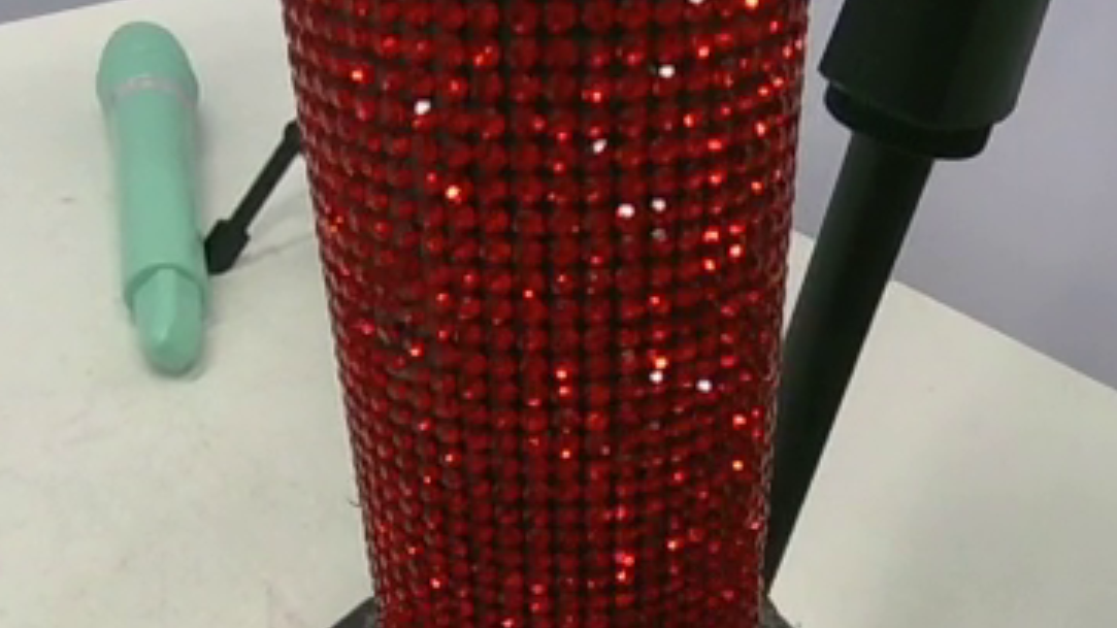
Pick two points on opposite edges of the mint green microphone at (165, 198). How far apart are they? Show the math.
True size ≈ 3.2 cm
Endpoints: (115, 201), (195, 197)
Size in the image = √((195 - 115)² + (201 - 197)²) = 80 px
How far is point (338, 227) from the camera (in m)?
0.092
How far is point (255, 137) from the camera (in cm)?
60.8
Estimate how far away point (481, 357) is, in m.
0.090
